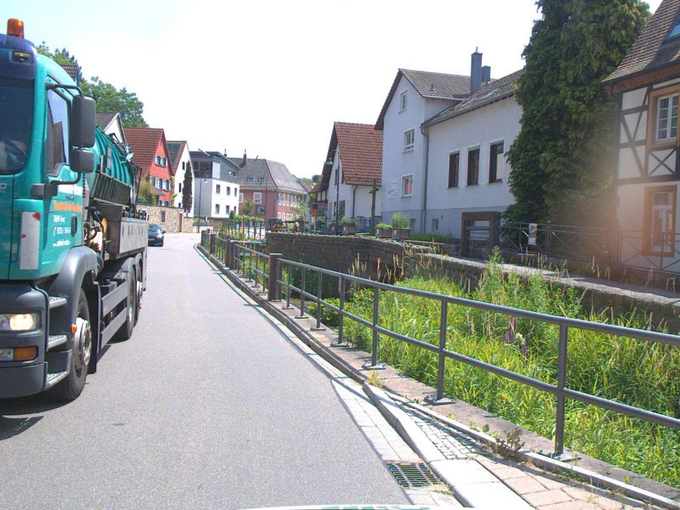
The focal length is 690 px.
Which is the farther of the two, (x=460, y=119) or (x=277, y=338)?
(x=460, y=119)

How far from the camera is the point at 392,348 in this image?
9.01 metres

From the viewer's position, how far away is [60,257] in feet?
18.3

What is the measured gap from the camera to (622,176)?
21.1 metres

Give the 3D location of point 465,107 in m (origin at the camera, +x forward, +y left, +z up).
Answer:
(34.72, -6.35, 7.13)

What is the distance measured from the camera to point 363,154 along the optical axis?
185 ft

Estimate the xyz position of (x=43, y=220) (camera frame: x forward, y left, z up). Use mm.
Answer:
(5506, 2381, 260)

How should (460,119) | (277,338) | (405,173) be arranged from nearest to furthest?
(277,338) < (460,119) < (405,173)

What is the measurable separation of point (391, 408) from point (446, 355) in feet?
2.41

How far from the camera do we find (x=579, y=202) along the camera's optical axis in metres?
23.7

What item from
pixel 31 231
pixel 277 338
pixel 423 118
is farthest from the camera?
pixel 423 118

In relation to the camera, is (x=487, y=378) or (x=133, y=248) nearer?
(x=487, y=378)

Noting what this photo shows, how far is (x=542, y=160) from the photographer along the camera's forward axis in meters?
24.9

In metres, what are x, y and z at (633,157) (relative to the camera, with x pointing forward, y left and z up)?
(20.68, -8.84, 2.78)

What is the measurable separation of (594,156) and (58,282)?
830 inches

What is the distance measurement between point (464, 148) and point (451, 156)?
6.73ft

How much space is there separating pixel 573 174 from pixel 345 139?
3427 centimetres

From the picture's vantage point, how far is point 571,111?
24564mm

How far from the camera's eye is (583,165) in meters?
23.9

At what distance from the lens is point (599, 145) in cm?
2370

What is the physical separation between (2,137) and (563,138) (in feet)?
72.2

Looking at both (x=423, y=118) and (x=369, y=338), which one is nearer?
(x=369, y=338)

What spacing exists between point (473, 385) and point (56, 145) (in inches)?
177
